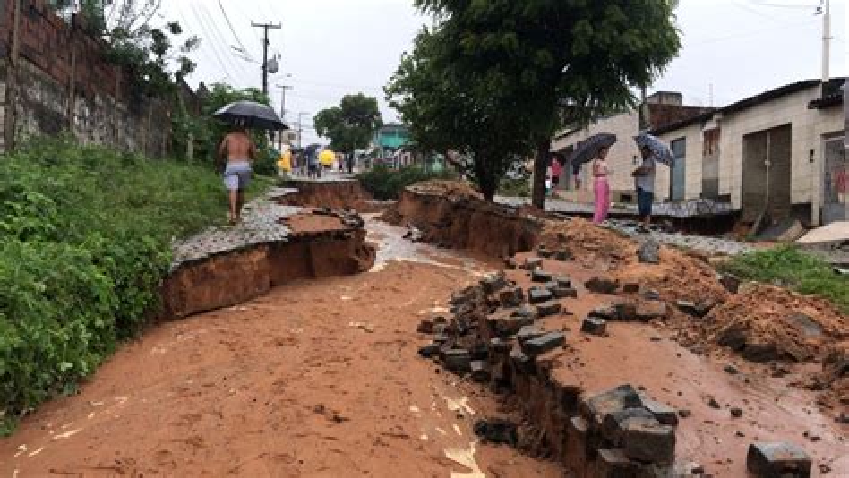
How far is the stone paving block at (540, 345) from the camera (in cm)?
597.7
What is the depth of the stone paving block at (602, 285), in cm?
806.2
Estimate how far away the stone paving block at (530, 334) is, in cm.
640.2
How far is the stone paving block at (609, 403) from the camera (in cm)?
460.2
